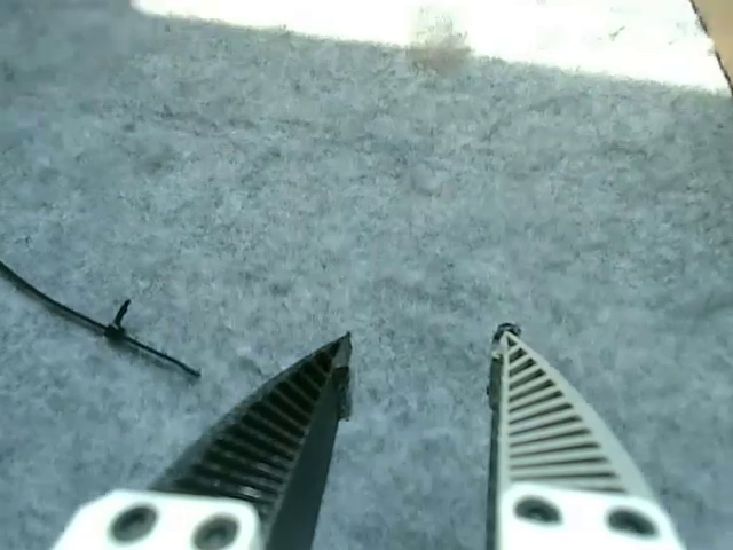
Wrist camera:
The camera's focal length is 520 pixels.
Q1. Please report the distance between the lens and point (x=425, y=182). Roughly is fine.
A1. ~19 cm

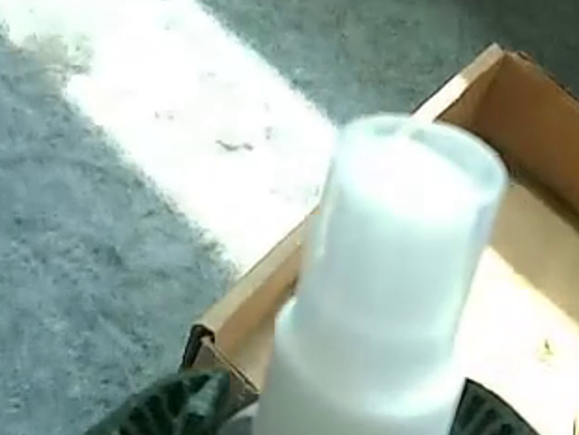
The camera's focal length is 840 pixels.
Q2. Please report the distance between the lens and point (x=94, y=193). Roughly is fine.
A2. ~28 cm

